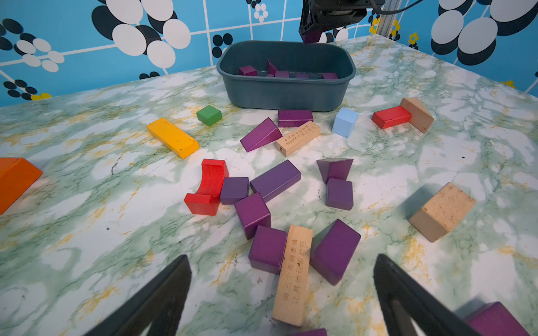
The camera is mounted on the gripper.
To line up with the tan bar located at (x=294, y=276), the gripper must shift right.
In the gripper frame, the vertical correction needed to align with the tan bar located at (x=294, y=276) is 0.08 metres down.
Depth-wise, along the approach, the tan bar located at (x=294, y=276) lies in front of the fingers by 0.04 metres.
